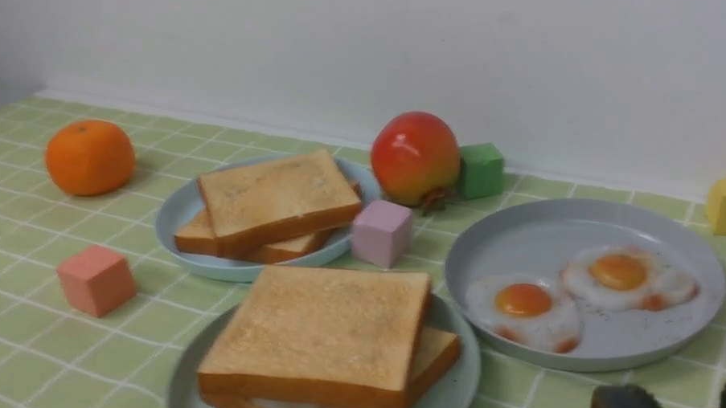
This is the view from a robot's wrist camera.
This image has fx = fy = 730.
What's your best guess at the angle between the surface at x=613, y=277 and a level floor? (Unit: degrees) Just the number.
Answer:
8
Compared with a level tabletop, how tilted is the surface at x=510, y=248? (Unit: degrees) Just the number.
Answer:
4
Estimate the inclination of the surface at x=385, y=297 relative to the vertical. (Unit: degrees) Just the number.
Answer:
88
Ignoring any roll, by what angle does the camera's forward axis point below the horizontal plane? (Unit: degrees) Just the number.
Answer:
29
